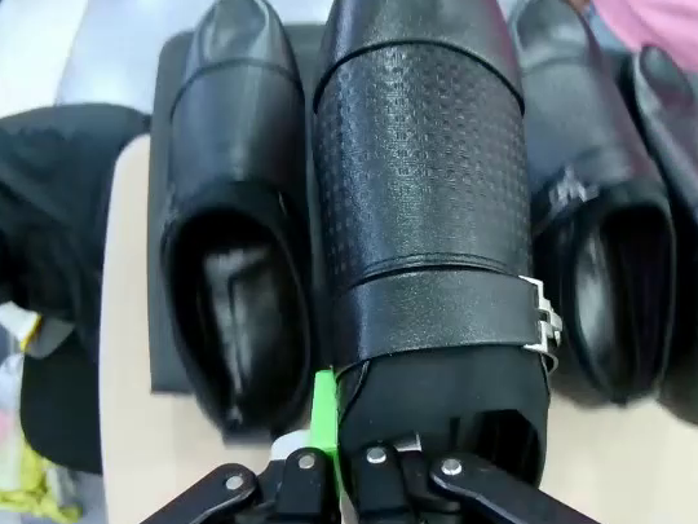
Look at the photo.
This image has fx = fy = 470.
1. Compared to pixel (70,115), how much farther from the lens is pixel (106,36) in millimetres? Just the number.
950
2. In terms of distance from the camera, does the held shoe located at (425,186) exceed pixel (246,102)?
No.
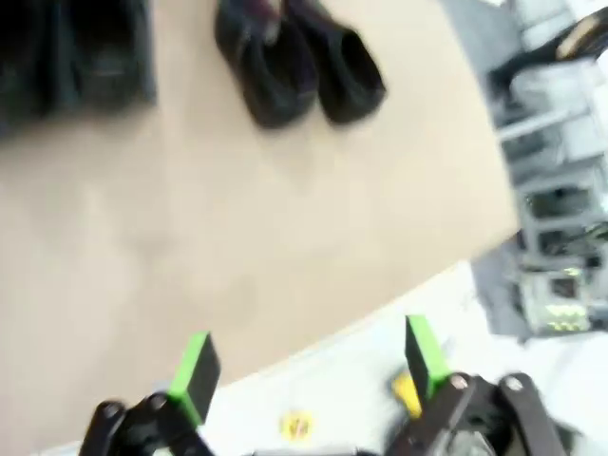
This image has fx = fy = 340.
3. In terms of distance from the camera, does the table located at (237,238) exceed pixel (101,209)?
Yes.
